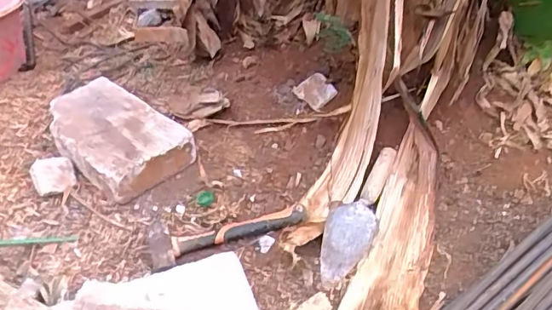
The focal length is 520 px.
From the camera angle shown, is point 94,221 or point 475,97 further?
point 475,97

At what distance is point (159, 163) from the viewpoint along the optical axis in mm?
1070

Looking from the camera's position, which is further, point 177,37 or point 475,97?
point 177,37

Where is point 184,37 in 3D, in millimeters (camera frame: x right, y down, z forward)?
(-266, -340, 1504)

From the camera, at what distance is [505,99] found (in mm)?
1114

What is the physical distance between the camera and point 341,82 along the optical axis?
117.7cm

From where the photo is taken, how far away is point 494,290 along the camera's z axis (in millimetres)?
781

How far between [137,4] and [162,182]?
1004mm

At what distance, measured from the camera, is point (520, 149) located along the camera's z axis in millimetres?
1045

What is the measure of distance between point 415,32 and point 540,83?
34.4cm

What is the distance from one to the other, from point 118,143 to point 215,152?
208 mm

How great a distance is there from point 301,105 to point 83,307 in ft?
2.25

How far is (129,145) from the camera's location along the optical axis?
106.6cm

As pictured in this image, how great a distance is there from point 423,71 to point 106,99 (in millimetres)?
723

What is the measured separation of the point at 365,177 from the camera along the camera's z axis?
1.01m

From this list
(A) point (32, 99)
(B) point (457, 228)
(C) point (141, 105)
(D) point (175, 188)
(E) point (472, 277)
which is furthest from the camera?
(A) point (32, 99)

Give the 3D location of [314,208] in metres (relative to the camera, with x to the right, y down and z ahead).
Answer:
(0.074, 0.101, 0.985)

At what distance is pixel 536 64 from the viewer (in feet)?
3.71

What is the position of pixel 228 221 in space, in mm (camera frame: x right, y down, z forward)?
(-87, 121, 950)

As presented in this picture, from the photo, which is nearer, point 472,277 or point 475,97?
point 472,277

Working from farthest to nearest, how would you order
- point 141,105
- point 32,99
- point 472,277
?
1. point 32,99
2. point 141,105
3. point 472,277

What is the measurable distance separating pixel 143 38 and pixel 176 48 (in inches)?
6.80

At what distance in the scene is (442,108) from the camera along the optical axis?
1.08m
